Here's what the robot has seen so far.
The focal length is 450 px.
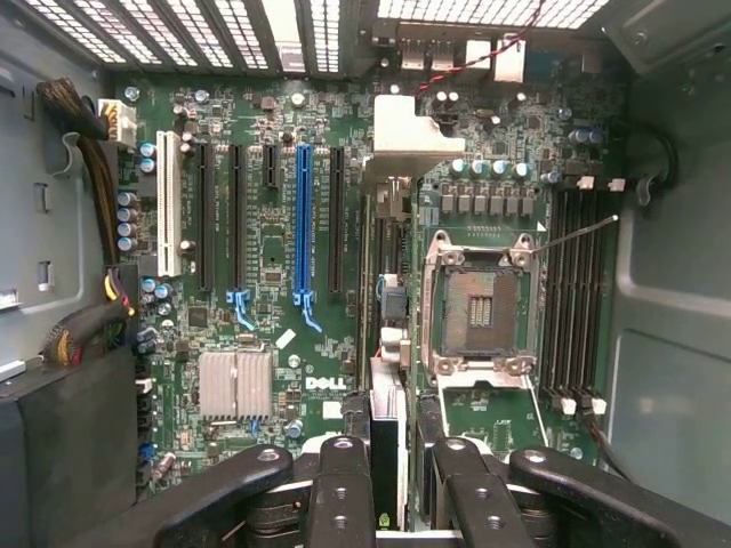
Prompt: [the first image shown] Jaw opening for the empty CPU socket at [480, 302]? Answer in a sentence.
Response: The width across the empty CPU socket at [480, 302] works out to 0.049 m.

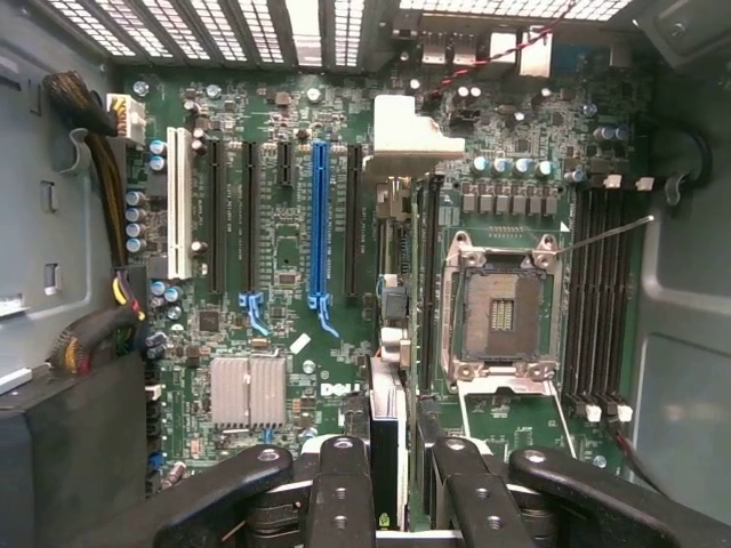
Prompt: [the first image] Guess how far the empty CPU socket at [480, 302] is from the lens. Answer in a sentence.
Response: The distance between the lens and the empty CPU socket at [480, 302] is 0.294 m.

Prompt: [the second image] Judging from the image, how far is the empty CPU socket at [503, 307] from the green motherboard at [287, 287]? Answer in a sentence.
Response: The real-world distance between the empty CPU socket at [503, 307] and the green motherboard at [287, 287] is approximately 0.136 m.

